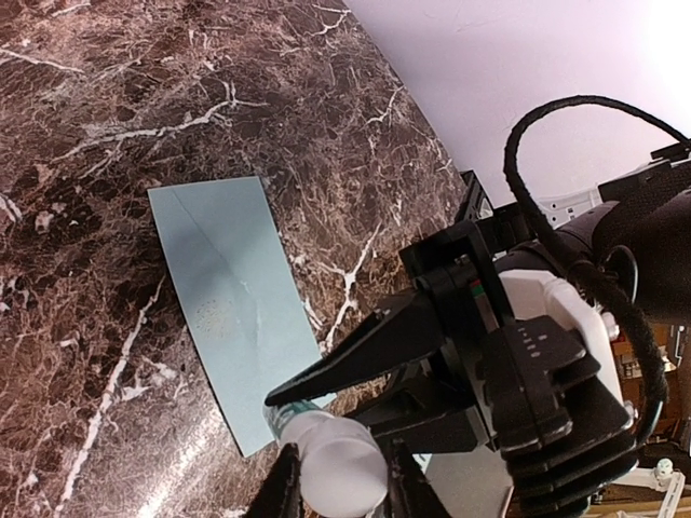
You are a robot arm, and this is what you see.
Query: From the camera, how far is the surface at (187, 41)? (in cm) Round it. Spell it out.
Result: thirty-one centimetres
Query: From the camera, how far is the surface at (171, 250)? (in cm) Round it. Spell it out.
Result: twenty-six centimetres
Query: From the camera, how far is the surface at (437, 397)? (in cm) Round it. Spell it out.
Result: fifteen centimetres
